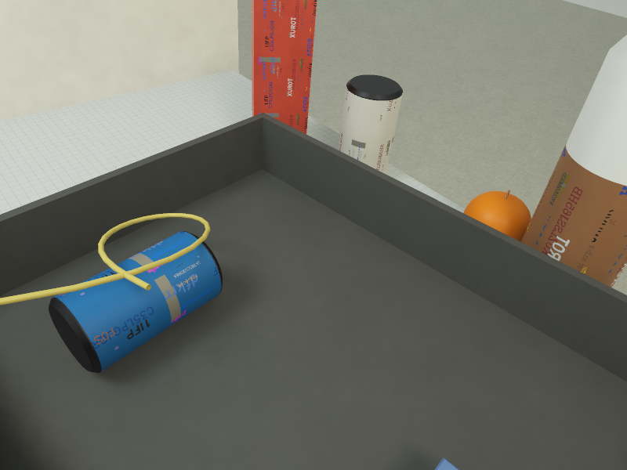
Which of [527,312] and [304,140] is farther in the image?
[304,140]

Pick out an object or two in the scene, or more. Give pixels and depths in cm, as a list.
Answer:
- can [370,119]: 55.6 cm

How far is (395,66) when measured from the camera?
271.9 cm

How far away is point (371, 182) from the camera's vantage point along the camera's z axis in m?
0.509

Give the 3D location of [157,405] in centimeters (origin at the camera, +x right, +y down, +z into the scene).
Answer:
(-11.6, 12.7, 36.3)

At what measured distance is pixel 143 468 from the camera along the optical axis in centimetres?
32.7

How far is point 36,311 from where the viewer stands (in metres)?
0.422

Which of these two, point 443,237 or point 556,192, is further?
point 443,237

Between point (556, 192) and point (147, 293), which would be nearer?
point (147, 293)

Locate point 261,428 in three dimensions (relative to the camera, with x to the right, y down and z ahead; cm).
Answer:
(-3.8, 14.1, 35.5)

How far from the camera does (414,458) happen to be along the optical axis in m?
0.347

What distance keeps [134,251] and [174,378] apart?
16.0 centimetres

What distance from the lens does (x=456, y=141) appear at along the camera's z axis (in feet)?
6.854

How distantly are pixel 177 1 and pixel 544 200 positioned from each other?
0.614 metres

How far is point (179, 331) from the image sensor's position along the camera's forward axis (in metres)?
0.417

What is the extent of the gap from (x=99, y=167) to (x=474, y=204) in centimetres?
44.7

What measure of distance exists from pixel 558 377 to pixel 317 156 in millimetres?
321

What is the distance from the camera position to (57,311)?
0.348 meters
